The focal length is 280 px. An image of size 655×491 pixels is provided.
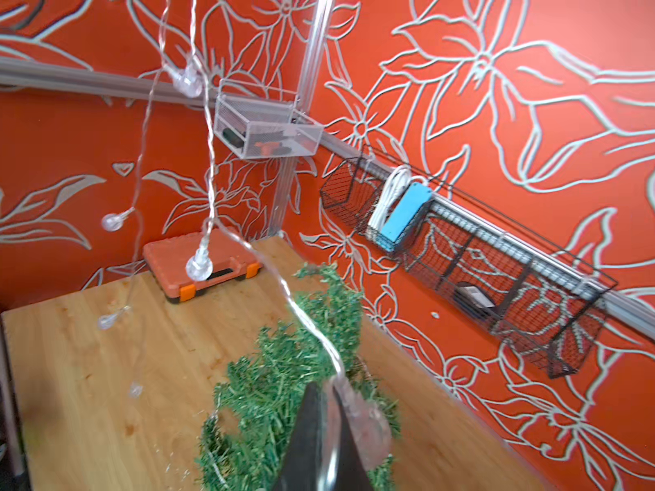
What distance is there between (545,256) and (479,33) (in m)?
0.428

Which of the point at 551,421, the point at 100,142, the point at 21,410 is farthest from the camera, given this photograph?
the point at 551,421

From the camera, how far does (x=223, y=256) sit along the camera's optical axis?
2.560 ft

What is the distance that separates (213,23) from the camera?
1.896 feet

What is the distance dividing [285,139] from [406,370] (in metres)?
0.643

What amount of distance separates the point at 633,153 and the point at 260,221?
3.078ft

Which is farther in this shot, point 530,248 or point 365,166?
point 365,166

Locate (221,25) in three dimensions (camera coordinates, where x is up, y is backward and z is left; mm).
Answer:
(452, -590, 234)

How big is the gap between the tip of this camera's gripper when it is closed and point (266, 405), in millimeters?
216

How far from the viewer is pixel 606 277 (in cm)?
51.0

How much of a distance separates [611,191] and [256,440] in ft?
2.131

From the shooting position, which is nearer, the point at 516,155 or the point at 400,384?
the point at 516,155

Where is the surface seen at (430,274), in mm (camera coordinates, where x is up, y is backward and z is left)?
(-69, -721, -265)

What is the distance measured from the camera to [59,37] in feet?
1.419

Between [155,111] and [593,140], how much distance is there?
84.9cm

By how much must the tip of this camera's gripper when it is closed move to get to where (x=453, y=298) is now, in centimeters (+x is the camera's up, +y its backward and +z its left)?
(-5.1, -47.1, -25.7)

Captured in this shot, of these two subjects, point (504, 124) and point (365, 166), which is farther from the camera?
point (365, 166)

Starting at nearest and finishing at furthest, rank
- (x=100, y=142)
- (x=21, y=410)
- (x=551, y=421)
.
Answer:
(x=21, y=410), (x=100, y=142), (x=551, y=421)

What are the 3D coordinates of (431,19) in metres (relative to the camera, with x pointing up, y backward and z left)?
(0.453, -0.588, -0.224)

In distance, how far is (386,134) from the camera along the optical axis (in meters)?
0.713

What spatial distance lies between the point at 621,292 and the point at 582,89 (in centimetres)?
33.7

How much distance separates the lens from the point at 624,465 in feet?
1.826

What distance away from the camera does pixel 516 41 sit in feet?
1.674

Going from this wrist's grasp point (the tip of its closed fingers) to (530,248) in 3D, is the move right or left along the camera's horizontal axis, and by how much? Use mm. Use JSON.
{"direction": "right", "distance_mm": 401}

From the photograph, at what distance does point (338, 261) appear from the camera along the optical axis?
0.918 m

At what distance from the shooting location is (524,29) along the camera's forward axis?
1.638 ft

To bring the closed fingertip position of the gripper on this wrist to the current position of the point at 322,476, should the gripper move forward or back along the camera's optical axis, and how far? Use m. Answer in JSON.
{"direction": "back", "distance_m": 0.033}
